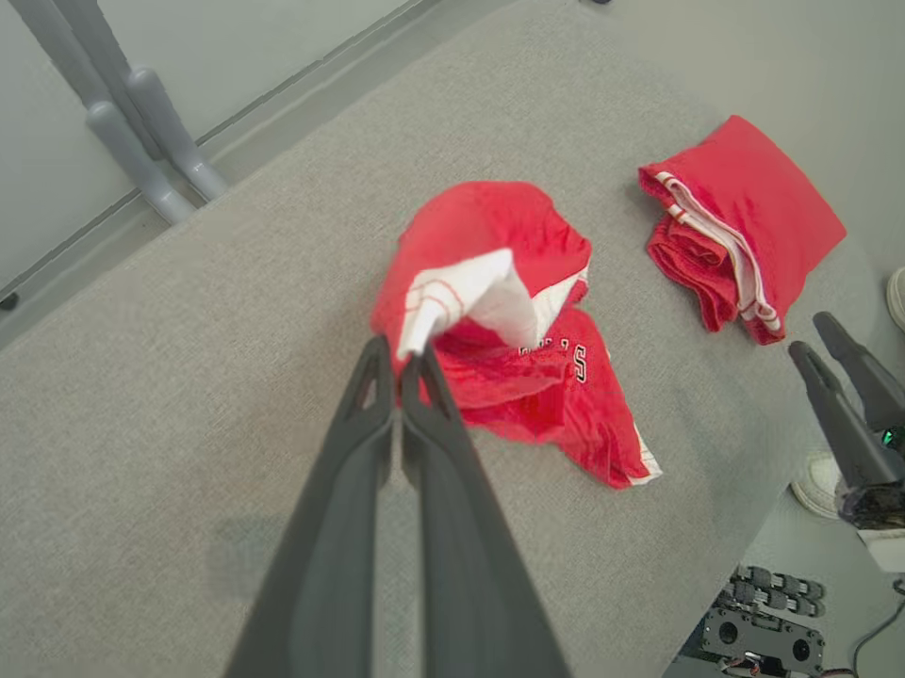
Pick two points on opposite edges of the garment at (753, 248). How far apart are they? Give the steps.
Real span ≈ 15.1 cm
Edges: (679, 154), (794, 300)
Span in pixels = √((794 − 679)² + (300 − 154)²) = 186 px
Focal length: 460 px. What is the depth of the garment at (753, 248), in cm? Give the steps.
Distance = focal length × real span ÷ span in pixels = 460 × 15.1 ÷ 186 = 37.3 cm
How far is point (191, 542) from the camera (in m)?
0.28
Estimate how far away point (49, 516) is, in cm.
28.0
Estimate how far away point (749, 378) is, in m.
0.37
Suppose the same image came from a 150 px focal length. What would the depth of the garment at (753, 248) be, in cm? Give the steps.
Distance = focal length × real span ÷ span in pixels = 150 × 15.1 ÷ 186 = 12.2 cm
